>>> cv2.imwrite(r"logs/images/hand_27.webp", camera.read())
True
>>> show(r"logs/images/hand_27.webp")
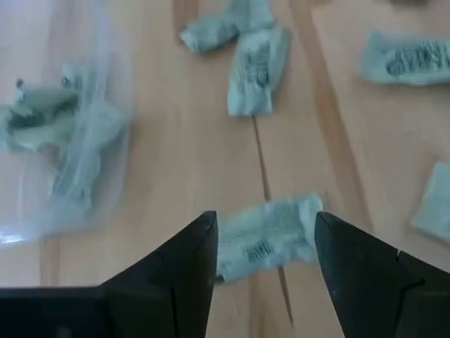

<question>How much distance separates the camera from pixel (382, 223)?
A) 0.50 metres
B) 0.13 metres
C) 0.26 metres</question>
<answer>B)</answer>
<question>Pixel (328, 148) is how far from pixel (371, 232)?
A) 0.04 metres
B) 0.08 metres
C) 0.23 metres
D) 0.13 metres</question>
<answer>A)</answer>
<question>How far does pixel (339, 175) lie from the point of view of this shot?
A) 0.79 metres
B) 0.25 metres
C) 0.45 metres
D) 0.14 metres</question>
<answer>D)</answer>
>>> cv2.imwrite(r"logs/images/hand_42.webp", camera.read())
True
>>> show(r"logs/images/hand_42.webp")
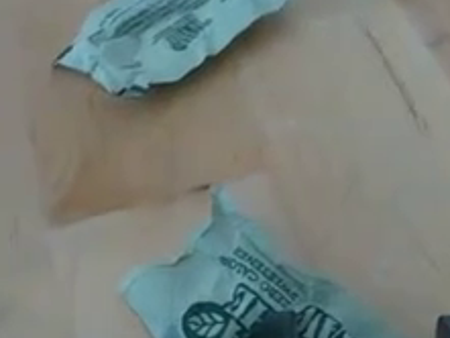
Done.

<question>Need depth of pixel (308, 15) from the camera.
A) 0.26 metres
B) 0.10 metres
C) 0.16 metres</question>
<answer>C)</answer>
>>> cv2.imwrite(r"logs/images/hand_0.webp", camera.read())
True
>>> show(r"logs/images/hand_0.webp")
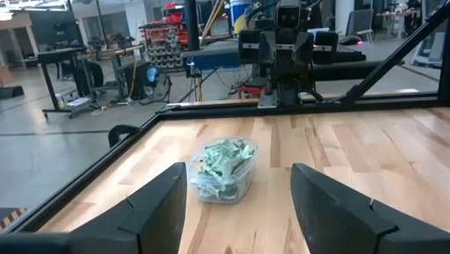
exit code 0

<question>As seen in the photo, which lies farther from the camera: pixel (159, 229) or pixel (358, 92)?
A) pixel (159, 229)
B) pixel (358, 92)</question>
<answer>B)</answer>
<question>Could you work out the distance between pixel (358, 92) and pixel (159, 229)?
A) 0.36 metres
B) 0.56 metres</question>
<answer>B)</answer>
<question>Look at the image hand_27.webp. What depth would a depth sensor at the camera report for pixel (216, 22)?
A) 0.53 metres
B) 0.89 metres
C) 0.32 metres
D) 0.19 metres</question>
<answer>D)</answer>
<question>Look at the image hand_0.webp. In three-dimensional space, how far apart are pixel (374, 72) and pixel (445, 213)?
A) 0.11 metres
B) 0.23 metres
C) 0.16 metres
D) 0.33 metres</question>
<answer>D)</answer>
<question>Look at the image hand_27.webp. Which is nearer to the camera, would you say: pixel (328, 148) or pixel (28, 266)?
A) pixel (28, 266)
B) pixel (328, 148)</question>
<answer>B)</answer>
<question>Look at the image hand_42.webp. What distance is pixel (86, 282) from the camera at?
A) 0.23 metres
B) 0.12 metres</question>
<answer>B)</answer>
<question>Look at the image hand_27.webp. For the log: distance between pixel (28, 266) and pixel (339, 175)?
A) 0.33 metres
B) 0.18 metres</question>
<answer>B)</answer>
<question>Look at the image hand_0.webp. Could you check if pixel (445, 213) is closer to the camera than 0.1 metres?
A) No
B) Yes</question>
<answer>A)</answer>
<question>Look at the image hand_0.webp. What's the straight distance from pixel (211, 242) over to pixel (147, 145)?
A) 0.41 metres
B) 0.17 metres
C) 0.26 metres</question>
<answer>C)</answer>
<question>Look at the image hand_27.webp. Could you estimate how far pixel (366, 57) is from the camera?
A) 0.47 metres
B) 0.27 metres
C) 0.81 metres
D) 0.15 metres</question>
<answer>D)</answer>
